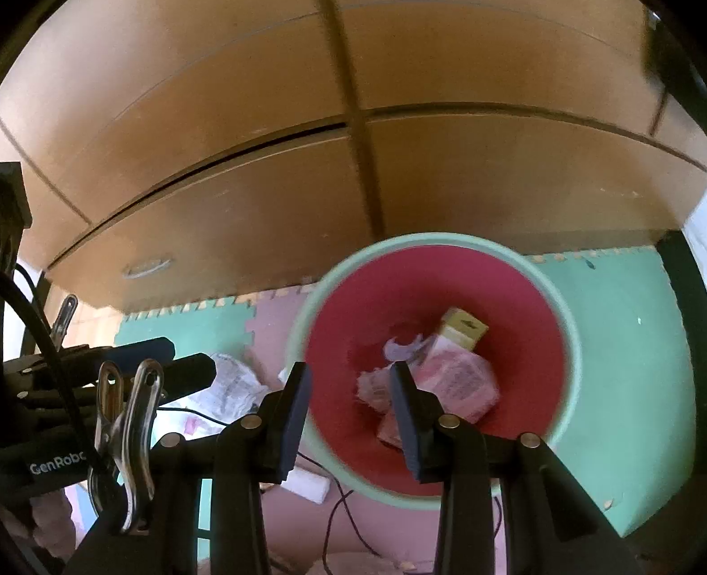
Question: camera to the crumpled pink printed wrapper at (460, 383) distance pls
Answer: 30.9cm

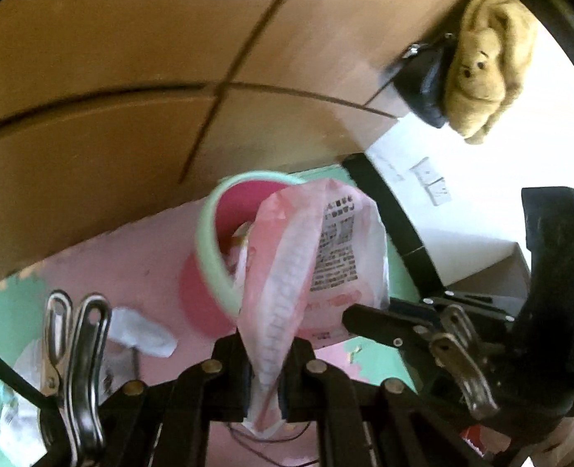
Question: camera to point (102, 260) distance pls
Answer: 38.3cm

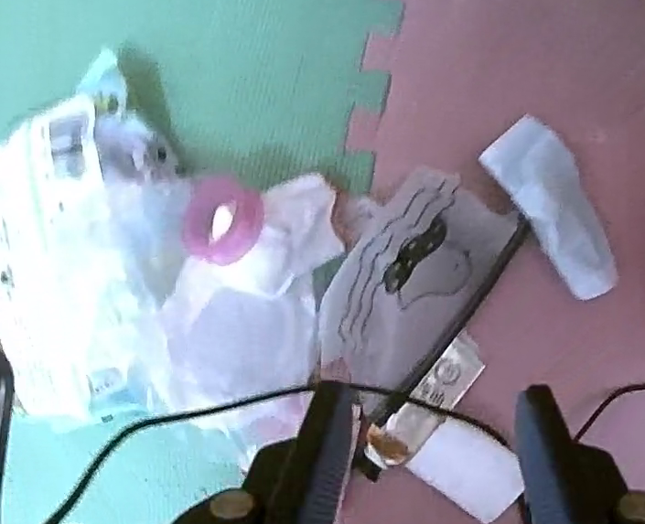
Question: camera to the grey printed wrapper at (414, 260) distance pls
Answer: 30.7cm

